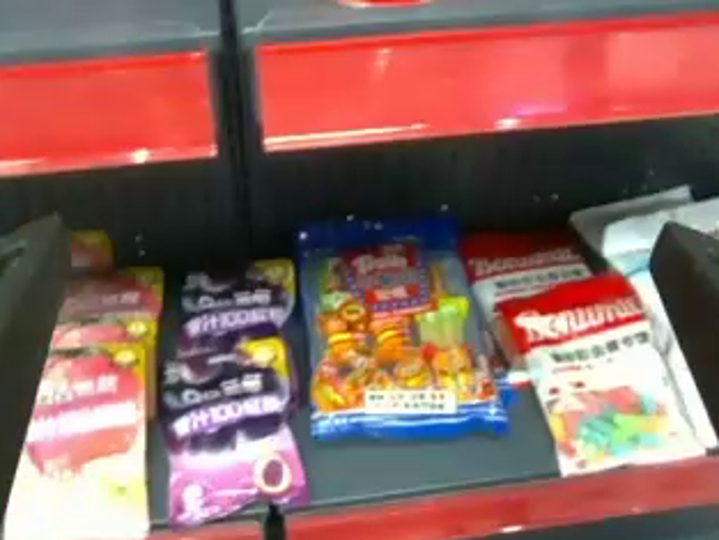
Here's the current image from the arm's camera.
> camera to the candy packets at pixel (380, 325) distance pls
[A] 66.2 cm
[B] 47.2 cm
A
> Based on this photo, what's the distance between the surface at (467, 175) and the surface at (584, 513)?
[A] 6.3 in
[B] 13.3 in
B
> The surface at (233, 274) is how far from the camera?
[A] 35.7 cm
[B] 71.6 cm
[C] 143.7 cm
B
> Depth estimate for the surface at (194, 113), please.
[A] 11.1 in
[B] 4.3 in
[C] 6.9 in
A
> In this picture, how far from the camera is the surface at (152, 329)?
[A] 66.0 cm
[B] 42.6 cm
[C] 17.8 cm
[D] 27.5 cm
A
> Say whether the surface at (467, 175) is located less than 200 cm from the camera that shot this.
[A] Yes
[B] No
A
